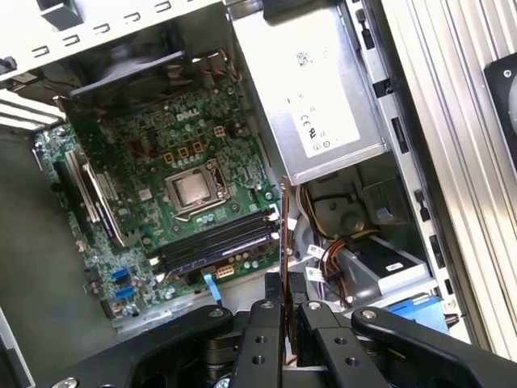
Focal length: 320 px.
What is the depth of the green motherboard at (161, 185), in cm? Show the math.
True size ≈ 24.5 cm
Opposite edges: (68, 218), (259, 151)
Size in pixels = √((259 - 68)² + (218 - 151)²) = 202 px
Distance = focal length × true size / size in pixels = 320 × 24.5 / 202 = 38.8 cm
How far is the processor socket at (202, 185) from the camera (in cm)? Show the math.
True size ≈ 6.6 cm
Opposite edges: (170, 198), (223, 178)
Size in pixels = √((223 - 170)² + (198 - 178)²) = 57 px
Distance = focal length × true size / size in pixels = 320 × 6.6 / 57 = 37.1 cm
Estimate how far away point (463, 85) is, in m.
0.395
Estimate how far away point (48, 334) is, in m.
0.298
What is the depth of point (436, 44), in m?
0.392
